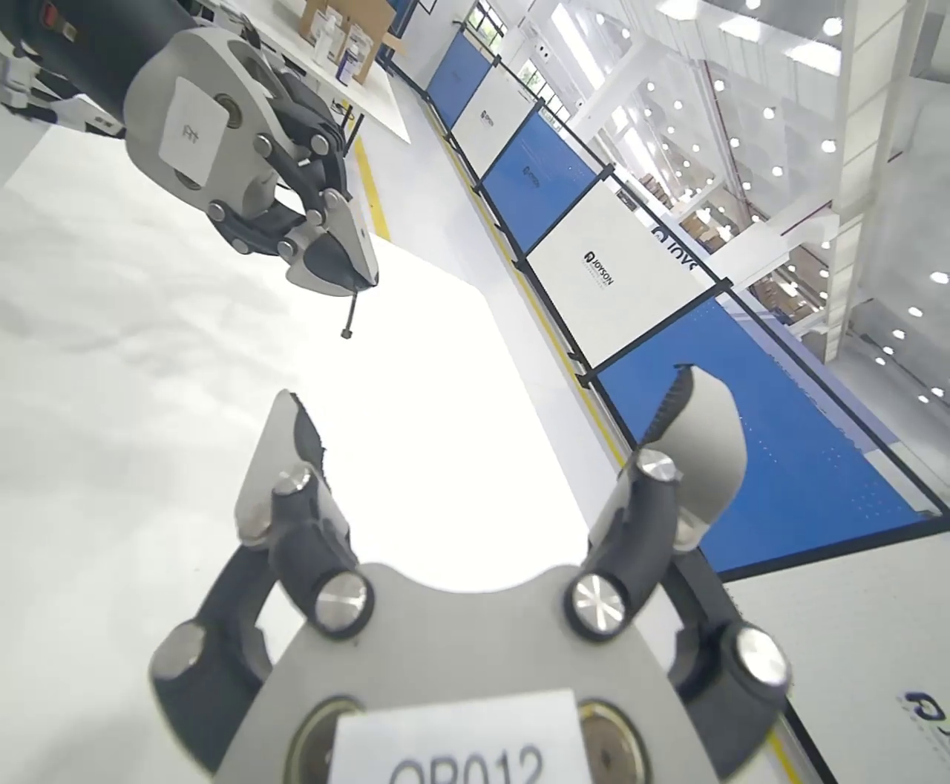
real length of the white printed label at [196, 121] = 4.4 cm.
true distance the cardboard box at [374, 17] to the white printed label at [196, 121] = 146.2 cm.
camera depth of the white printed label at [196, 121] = 17.3 cm.
